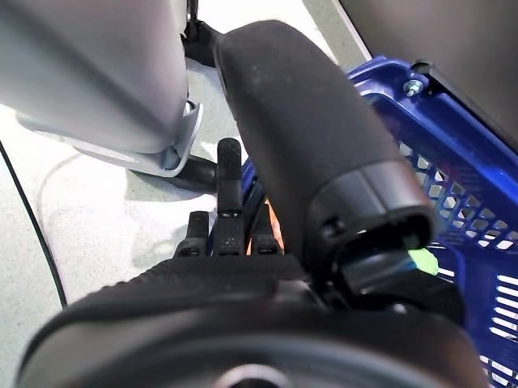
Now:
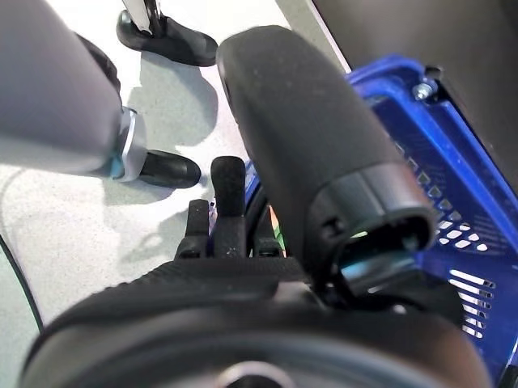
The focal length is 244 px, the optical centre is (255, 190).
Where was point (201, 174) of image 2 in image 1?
hidden
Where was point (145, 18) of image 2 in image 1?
[183, 22]
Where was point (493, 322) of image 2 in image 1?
out of view
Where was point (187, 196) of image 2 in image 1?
[214, 199]
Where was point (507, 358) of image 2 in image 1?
out of view
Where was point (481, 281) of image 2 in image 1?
out of view
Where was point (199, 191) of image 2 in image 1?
hidden
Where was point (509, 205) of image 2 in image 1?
out of view
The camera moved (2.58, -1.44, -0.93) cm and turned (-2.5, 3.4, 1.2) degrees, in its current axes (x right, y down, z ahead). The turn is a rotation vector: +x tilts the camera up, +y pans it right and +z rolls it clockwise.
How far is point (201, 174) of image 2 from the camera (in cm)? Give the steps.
Match in image 1: hidden, so can't triangulate
Depth ≈ 50.5 cm
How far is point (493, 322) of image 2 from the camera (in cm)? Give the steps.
Match in image 1: out of view, so can't triangulate
Depth ≈ 30.8 cm
